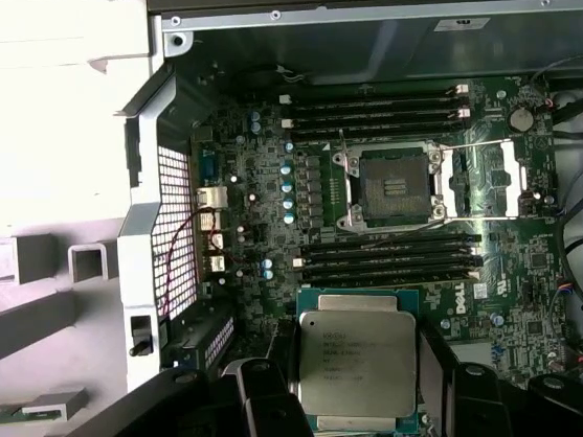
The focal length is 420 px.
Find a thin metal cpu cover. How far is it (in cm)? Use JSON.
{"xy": [359, 347], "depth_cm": 15.2}
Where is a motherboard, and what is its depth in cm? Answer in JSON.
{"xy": [405, 185], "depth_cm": 35.3}
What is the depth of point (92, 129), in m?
0.364
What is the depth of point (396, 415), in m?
0.147
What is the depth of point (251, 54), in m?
0.281
